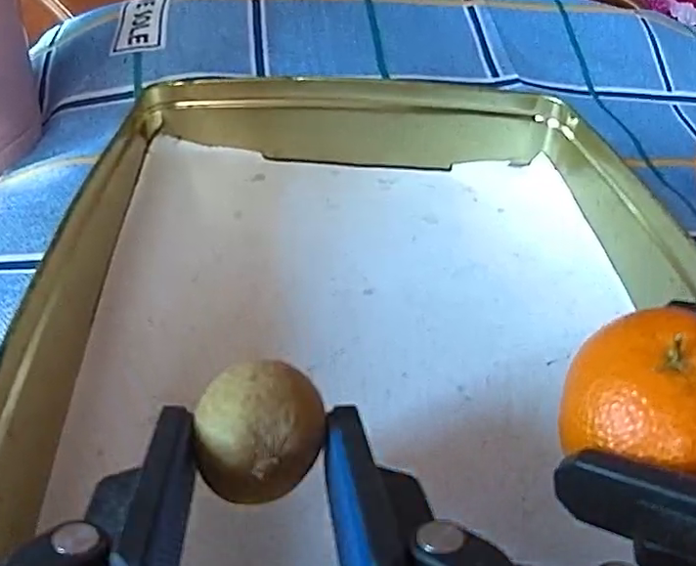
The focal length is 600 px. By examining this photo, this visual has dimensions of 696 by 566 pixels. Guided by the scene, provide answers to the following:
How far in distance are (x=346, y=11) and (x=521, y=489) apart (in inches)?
13.02

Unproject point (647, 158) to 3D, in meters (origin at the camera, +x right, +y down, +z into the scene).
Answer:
(0.192, -0.076, 0.339)

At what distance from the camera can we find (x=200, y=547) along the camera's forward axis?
0.13 metres

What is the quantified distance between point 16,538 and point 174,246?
0.416 feet

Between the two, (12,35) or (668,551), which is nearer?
(668,551)

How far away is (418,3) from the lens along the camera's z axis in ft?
1.28

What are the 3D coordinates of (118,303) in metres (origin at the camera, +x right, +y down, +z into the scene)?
(-0.076, 0.007, 0.190)

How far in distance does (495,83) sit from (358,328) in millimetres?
246

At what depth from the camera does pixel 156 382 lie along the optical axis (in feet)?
0.55

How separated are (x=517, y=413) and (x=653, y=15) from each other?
425 millimetres

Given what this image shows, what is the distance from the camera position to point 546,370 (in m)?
0.19

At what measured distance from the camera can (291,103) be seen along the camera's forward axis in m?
0.26

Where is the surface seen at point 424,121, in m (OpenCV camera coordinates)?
(0.037, -0.074, 0.268)

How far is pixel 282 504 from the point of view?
0.14 meters

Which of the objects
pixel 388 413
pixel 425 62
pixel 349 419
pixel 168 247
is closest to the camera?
pixel 349 419

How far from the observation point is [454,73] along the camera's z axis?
37.2 cm

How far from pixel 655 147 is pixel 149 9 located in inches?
13.71

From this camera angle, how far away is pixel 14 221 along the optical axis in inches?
9.23

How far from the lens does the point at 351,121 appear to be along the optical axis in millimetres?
267

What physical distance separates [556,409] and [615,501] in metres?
0.08

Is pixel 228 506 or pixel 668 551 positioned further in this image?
pixel 228 506

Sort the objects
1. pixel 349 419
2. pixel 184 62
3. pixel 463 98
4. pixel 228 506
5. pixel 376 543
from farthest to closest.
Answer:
pixel 184 62 → pixel 463 98 → pixel 228 506 → pixel 349 419 → pixel 376 543

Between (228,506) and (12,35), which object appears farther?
(12,35)
